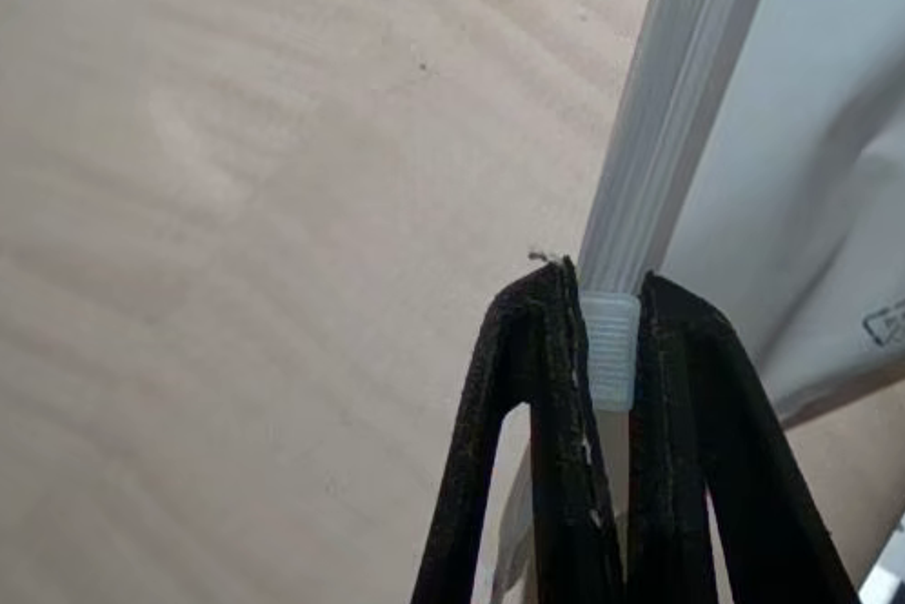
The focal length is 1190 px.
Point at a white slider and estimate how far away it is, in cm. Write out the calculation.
Location: (616, 352)
Edges: (609, 291), (609, 412)
Apparent size = 412 - 291 = 121 px
Physical size ≈ 1.2 cm
Distance from the camera = focal length * physical size / apparent size = 1190 * 1.2 / 121 = 11.8 cm
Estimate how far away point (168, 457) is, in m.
0.21
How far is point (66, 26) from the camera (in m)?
0.24
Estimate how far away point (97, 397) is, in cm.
21.6
